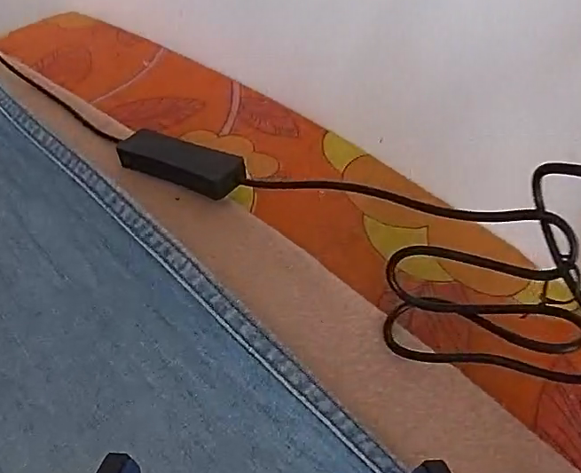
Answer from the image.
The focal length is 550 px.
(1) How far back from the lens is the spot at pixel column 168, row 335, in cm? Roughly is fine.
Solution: 19 centimetres
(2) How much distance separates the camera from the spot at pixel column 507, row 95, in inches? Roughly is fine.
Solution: 8 inches
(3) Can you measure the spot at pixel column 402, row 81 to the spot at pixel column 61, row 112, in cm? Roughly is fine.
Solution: 19 centimetres
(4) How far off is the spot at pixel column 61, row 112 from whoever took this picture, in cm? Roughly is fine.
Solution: 30 centimetres
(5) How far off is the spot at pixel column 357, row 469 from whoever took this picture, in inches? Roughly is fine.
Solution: 6 inches
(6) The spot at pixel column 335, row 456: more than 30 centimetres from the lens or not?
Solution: no
